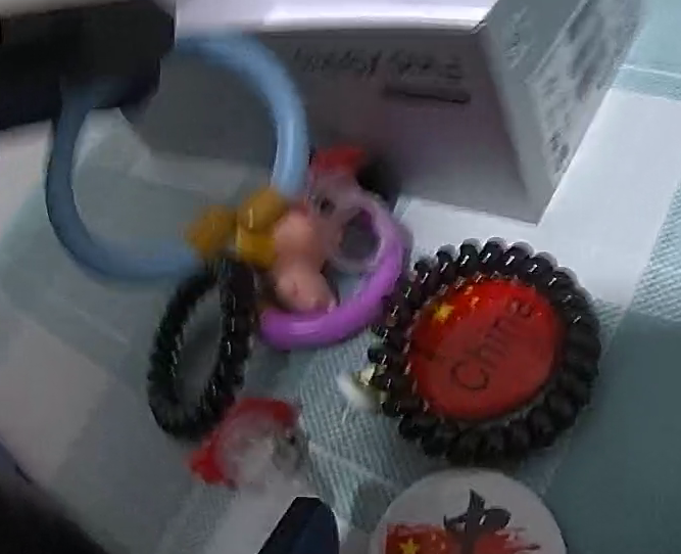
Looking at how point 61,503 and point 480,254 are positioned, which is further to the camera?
point 61,503

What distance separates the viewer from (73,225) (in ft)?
0.42

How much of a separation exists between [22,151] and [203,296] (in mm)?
950

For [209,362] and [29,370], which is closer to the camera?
[209,362]

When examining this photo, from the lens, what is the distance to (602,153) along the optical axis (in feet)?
0.54

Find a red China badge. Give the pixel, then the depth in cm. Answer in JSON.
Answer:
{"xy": [485, 339], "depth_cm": 13.9}

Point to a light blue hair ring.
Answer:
[61,186]

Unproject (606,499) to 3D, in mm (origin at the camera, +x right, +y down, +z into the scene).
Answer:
(53, 45, 113)

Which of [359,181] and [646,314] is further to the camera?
[359,181]

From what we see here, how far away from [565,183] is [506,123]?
4.0cm

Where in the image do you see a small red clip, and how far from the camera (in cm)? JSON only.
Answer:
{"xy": [250, 447], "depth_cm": 14.3}

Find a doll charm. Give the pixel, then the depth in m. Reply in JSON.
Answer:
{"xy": [299, 257], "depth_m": 0.164}

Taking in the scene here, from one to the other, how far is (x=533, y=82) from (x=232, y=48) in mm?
69

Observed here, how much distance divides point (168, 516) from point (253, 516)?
2.9 cm

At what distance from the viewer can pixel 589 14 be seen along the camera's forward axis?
0.494 ft

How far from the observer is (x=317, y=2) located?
273mm

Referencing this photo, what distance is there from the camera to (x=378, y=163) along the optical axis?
6.89 inches

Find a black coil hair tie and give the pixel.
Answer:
(204, 360)

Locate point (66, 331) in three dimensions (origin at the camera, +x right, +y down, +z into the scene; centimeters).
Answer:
(-10.7, 1.7, 22.5)

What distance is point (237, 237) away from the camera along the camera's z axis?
0.17 metres

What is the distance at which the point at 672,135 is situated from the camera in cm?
15.6

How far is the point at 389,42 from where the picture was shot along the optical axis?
0.428 ft
